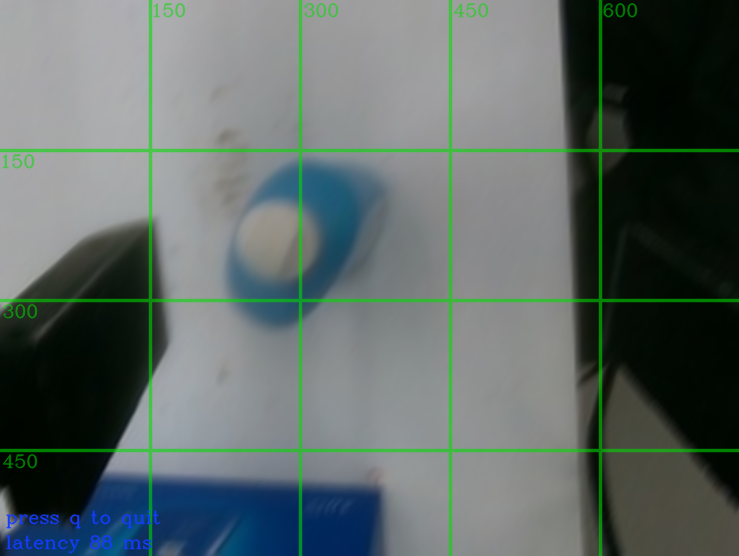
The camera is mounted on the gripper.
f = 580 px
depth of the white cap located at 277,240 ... 22.5cm.
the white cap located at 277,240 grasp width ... 3.4cm.
